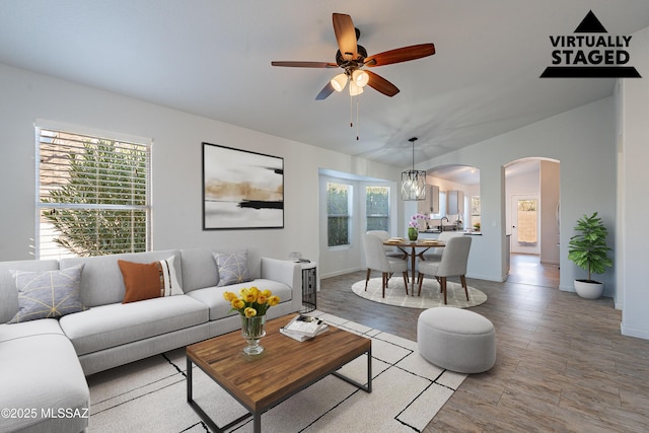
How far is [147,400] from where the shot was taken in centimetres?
195

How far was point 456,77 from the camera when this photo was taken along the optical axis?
338 cm

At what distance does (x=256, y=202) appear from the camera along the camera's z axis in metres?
4.20

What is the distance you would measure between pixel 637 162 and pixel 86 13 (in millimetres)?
5174

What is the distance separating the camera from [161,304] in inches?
98.5

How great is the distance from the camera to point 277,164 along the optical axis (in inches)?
176

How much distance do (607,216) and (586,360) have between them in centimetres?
332

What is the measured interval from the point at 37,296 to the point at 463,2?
4074 mm

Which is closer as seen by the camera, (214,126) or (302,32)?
(302,32)

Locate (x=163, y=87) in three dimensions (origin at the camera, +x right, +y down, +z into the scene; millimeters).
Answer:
(-1671, -1339, 2959)

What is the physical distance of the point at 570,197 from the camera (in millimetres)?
4934

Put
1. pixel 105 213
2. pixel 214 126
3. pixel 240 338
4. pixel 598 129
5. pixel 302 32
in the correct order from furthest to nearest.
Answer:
pixel 598 129, pixel 214 126, pixel 105 213, pixel 302 32, pixel 240 338

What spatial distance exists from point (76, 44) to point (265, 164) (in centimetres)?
238

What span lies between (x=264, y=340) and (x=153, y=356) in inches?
51.9

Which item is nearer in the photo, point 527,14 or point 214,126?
point 527,14

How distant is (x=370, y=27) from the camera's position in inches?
95.7

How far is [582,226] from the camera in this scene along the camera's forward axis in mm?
4551

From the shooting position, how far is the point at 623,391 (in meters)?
2.06

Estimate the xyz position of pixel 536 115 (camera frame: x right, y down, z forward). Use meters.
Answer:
(3.66, -1.75, 4.90)

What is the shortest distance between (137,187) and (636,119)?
545 centimetres

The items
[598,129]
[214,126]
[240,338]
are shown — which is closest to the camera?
[240,338]

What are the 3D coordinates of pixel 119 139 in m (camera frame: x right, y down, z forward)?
(-2.18, -0.82, 3.03)

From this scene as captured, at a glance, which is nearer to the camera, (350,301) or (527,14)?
(527,14)
